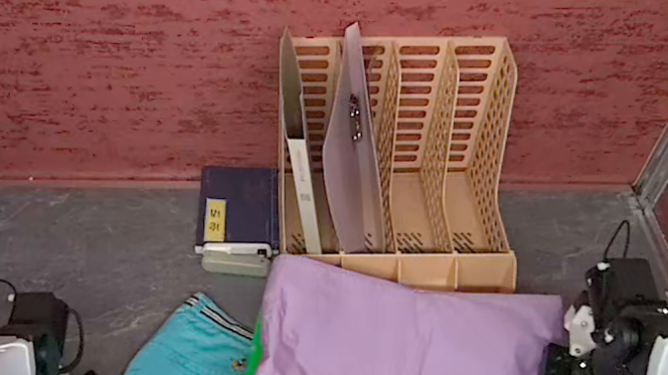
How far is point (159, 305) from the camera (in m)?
1.085
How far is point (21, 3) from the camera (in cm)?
100.9
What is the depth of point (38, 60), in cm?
108.0
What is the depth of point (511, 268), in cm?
103.2
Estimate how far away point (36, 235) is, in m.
1.169
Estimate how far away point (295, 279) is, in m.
0.914
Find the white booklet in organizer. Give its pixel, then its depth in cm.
(304, 192), 92.6 cm
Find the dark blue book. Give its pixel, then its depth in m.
(242, 200), 1.218 m
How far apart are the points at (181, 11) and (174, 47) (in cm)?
6.3
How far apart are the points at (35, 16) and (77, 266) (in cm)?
37.0
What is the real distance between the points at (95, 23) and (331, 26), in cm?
33.4
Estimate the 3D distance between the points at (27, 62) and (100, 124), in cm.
14.5
